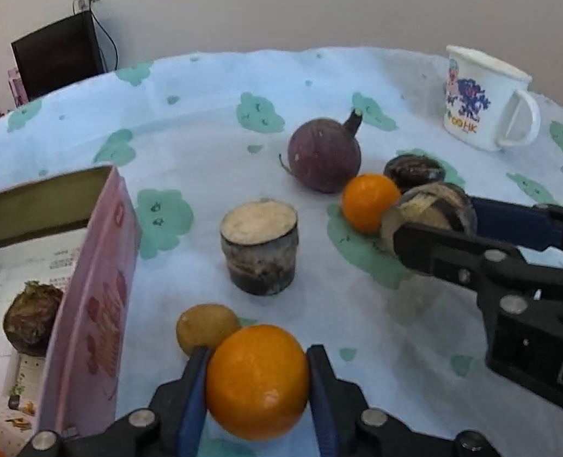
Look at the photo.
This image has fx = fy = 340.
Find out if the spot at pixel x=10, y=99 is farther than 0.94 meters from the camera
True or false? true
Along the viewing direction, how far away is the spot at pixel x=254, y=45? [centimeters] Looks like 121.4 centimeters.
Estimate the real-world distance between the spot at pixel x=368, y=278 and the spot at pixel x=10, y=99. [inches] They're about 109.2 inches apart.
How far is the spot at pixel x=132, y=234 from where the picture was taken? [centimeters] The depth is 17.5 centimeters.
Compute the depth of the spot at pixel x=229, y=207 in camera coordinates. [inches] Maybe 8.3 inches.
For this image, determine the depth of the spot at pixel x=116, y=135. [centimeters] Approximately 28.5 centimeters.
